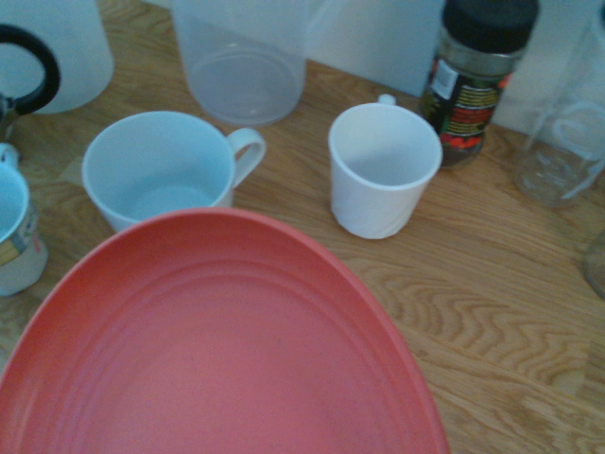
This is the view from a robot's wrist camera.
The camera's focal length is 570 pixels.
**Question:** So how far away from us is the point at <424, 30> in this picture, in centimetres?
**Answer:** 51.8 centimetres

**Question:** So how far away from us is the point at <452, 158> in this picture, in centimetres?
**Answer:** 51.0 centimetres

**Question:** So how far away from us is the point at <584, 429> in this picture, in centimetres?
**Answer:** 40.9 centimetres

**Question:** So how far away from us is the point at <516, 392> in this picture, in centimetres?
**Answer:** 41.9 centimetres

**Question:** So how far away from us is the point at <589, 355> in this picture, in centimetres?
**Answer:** 43.8 centimetres

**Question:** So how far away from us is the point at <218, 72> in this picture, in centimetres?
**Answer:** 49.5 centimetres

